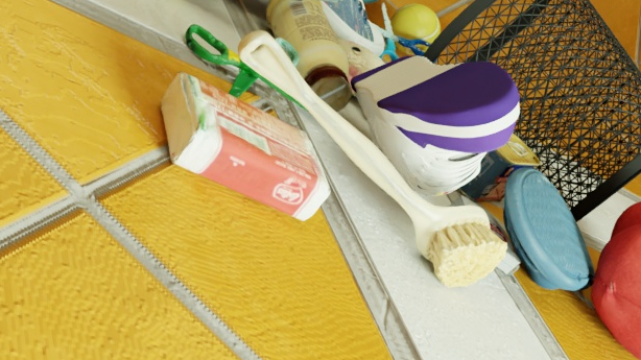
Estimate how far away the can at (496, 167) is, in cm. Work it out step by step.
Edge pixels: (469, 198), (528, 145)
Physical span parallel to the image plane ≈ 7.9 cm
Apparent span = √((528 - 469)² + (198 - 145)²) = 79 px
Focal length ≈ 960 px
Depth = focal length × physical span / apparent span = 960 × 7.9 / 79 = 96.0 cm
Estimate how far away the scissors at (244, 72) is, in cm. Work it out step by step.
Edge pixels: (183, 36), (296, 58)
Physical span parallel to the image plane ≈ 9.5 cm
Apparent span = √((296 - 183)² + (58 - 36)²) = 115 px
Depth = focal length × physical span / apparent span = 960 × 9.5 / 115 = 79.3 cm
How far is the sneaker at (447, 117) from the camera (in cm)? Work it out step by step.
Edge pixels: (354, 93), (519, 93)
Physical span parallel to the image plane ≈ 13.4 cm
Apparent span = 519 - 354 = 165 px
Depth = focal length × physical span / apparent span = 960 × 13.4 / 165 = 78.0 cm
